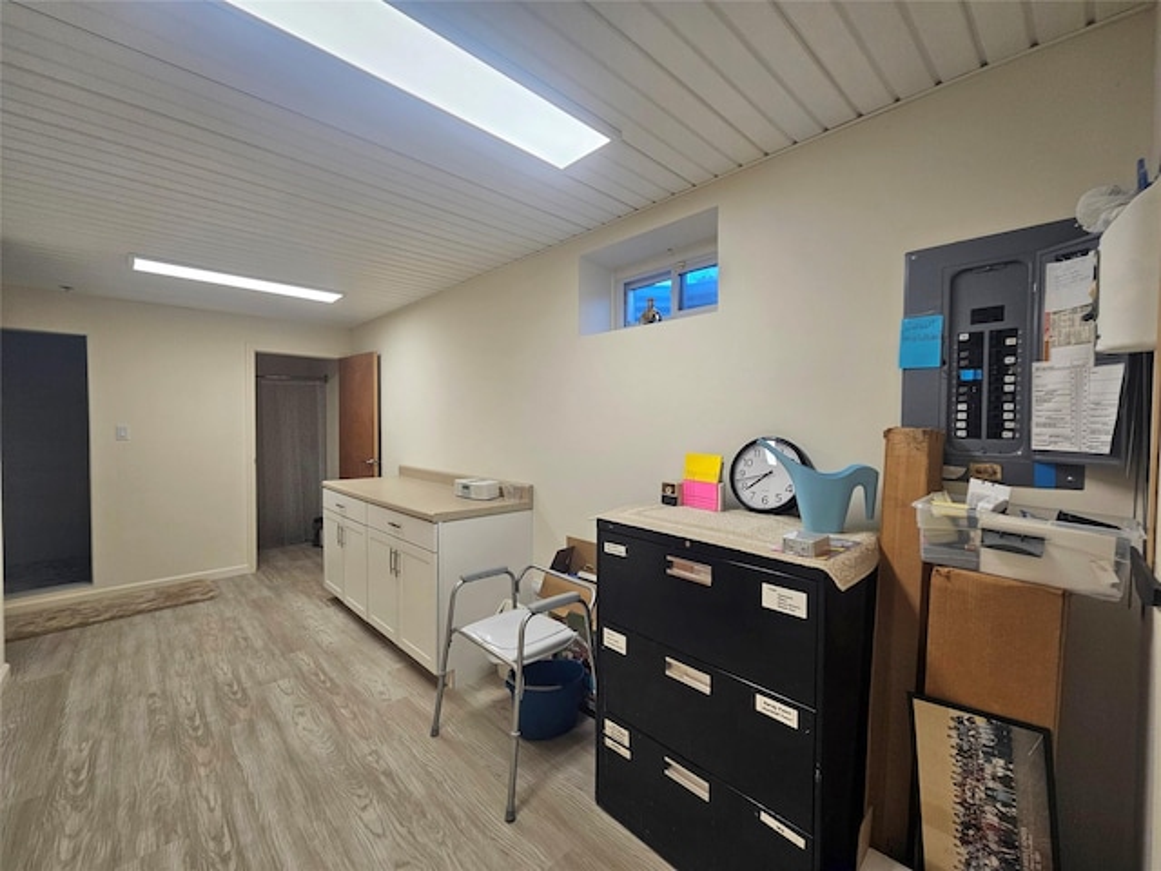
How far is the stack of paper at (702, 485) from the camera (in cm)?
189.8
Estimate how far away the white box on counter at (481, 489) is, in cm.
294.1
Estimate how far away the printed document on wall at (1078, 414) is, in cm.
119.0
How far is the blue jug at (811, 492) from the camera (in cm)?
142.0
